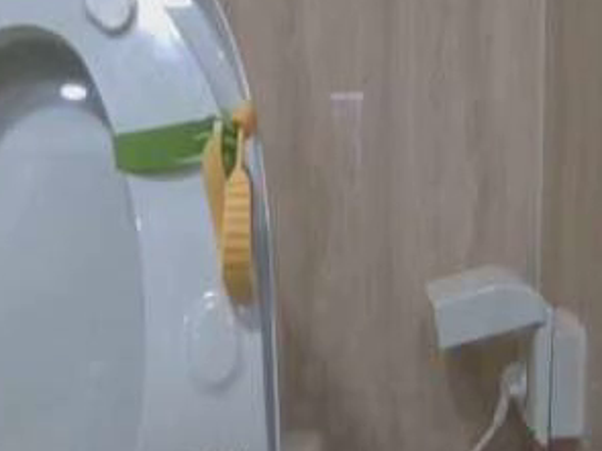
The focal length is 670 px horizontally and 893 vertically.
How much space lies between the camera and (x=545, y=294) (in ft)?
2.520

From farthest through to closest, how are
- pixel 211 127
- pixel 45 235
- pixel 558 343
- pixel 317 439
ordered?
pixel 317 439, pixel 558 343, pixel 45 235, pixel 211 127

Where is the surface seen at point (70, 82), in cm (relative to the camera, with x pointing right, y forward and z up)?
(-17.6, 53.8, 8.2)

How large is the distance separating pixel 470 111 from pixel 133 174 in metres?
0.448

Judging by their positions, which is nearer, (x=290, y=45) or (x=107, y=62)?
(x=107, y=62)

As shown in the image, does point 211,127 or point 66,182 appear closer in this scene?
point 211,127

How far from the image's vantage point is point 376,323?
783 mm

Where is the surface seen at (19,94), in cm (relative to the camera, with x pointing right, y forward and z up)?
(-21.5, 53.9, 7.5)

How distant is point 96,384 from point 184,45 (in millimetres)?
202

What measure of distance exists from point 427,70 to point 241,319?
44.8 cm

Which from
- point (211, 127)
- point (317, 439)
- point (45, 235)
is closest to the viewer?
point (211, 127)

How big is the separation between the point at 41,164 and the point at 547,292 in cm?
55.3

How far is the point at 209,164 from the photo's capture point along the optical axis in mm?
441

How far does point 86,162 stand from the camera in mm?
534

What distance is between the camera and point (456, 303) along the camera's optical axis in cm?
67.4

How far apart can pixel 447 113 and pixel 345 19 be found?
0.147 m

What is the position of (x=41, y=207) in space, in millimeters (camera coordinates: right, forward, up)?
(-198, 534, 10)

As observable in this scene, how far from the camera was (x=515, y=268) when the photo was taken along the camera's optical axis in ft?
2.548

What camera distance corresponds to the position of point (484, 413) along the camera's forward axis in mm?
771

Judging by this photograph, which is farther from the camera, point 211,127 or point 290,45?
point 290,45

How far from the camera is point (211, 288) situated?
0.442 metres

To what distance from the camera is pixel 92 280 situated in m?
0.525

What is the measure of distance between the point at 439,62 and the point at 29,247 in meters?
0.479
